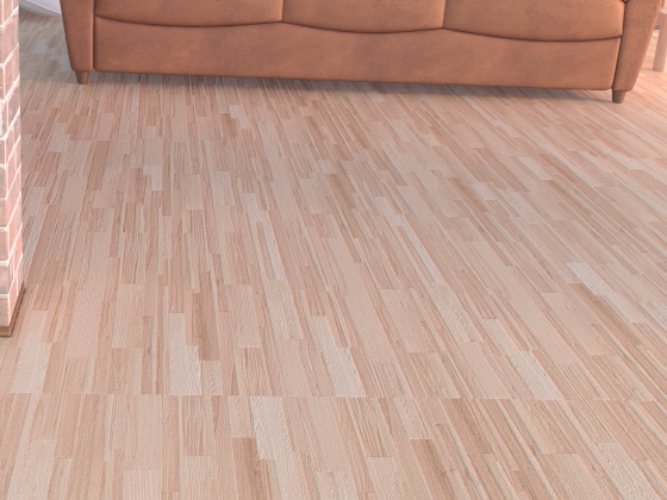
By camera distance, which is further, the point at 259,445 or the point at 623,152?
the point at 623,152

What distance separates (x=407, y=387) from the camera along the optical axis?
1.78m

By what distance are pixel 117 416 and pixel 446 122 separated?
2.10 metres

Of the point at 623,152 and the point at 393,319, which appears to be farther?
the point at 623,152

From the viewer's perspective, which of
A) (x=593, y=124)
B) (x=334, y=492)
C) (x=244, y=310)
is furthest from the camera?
(x=593, y=124)

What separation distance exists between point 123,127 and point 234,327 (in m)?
1.36

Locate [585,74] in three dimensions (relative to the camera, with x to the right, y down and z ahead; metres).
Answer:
(0.89, -0.62, 3.82)

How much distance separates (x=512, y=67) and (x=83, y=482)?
8.87 feet

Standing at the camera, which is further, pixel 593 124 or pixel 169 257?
pixel 593 124

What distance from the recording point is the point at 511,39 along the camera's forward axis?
3.74 metres

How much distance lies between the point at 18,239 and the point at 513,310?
37.8 inches

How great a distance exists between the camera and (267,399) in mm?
1693

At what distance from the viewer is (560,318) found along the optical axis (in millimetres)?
2091

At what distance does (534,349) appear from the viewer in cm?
195

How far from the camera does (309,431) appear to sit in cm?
162

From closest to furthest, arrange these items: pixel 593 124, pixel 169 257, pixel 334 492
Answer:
1. pixel 334 492
2. pixel 169 257
3. pixel 593 124

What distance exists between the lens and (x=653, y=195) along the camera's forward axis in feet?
9.47

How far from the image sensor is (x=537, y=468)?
159cm

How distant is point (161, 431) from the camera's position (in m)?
1.57

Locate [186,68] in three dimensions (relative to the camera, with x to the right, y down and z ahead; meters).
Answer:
(-0.51, -0.63, 3.59)

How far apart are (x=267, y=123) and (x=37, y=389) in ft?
5.79

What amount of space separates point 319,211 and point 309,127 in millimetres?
767

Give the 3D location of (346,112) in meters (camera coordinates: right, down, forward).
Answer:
(0.04, -0.45, 3.48)
